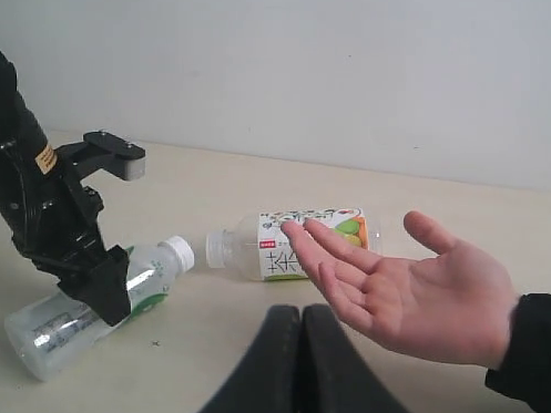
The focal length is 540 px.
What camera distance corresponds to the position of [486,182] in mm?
734

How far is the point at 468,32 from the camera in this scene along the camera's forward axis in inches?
24.96

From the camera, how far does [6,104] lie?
1.136 feet

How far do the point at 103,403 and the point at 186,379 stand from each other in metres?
0.070

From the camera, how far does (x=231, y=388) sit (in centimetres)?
8.4

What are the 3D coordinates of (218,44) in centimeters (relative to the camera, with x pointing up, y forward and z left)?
(22.8, 77.0, 7.9)

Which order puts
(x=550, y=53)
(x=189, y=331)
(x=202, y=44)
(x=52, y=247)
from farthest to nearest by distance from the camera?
(x=202, y=44)
(x=550, y=53)
(x=189, y=331)
(x=52, y=247)

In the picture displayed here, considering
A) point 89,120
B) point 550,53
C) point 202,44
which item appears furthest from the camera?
point 89,120

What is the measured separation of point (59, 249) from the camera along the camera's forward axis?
41.7 centimetres

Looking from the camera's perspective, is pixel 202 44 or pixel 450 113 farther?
pixel 202 44

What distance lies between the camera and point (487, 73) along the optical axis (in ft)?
2.140

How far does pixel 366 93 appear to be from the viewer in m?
0.727

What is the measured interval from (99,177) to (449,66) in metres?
0.516

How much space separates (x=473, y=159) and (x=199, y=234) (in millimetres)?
376

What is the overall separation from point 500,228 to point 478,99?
164mm

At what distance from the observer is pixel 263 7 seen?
713 millimetres

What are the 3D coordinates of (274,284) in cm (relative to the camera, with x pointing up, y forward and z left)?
(-8.3, 58.9, 0.1)

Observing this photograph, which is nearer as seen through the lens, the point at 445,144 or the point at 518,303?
the point at 518,303

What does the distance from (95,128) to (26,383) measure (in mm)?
542

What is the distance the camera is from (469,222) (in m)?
0.664

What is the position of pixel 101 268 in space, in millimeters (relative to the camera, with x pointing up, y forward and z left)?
(-49, 443, 138)

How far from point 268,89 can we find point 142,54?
204 mm

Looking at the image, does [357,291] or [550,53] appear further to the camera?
[550,53]
